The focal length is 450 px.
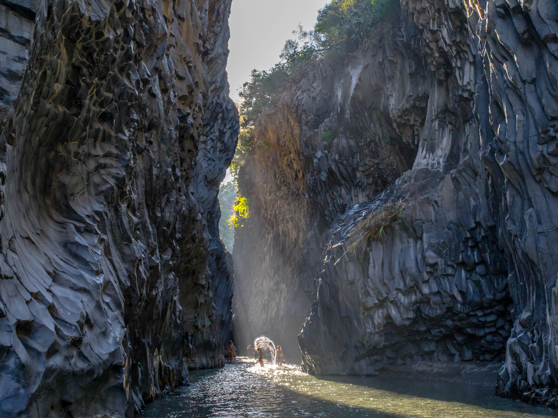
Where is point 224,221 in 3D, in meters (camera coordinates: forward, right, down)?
(71.30, -8.64, 1.94)

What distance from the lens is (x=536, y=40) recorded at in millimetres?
9804

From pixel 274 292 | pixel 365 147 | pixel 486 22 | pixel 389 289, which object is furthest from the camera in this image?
pixel 274 292

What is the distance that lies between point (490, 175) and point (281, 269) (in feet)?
75.4

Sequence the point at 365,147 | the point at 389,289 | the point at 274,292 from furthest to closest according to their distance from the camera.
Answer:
the point at 274,292 > the point at 365,147 > the point at 389,289

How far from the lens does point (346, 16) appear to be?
26.4 metres

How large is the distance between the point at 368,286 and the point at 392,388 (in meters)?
4.41

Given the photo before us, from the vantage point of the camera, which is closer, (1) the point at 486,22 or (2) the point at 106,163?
(2) the point at 106,163

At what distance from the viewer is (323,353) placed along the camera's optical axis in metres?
18.4

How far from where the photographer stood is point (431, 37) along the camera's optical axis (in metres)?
16.8

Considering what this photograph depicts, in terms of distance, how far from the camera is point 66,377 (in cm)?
535

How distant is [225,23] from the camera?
76.4ft

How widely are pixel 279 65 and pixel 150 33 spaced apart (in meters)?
26.2

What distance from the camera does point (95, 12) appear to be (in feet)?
23.9

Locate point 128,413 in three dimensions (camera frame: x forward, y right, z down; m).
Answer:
(7.51, -2.54, 3.44)

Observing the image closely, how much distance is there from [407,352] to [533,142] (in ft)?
30.0

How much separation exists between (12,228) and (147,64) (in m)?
7.64

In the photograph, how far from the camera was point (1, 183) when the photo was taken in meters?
4.72

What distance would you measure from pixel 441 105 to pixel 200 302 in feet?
46.2

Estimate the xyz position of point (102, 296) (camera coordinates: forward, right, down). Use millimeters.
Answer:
(7084, -2810, 1397)

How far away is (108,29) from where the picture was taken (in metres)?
7.98

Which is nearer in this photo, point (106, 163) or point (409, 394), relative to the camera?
point (106, 163)

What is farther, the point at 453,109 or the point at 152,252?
the point at 453,109
